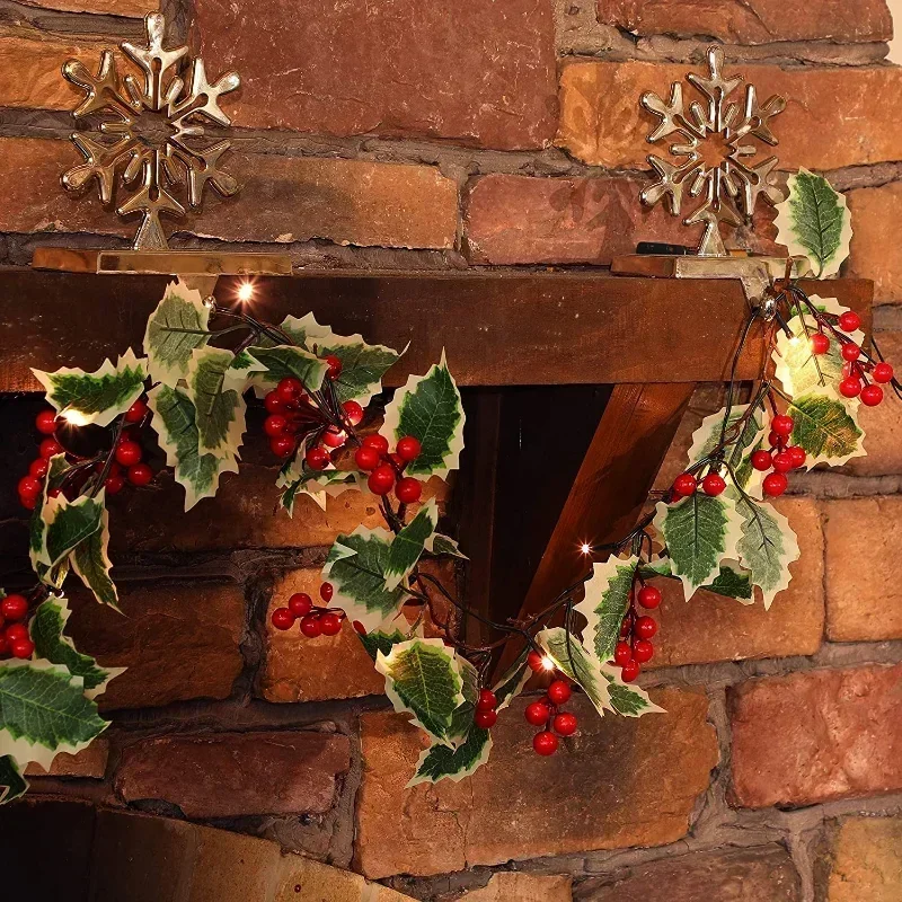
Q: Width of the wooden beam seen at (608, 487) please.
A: around 0.041m
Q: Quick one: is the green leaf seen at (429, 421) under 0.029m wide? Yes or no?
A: no
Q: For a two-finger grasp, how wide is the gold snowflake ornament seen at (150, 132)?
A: around 0.091m
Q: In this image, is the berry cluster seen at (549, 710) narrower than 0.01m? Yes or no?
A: no
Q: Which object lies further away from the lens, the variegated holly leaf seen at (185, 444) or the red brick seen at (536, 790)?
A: the red brick
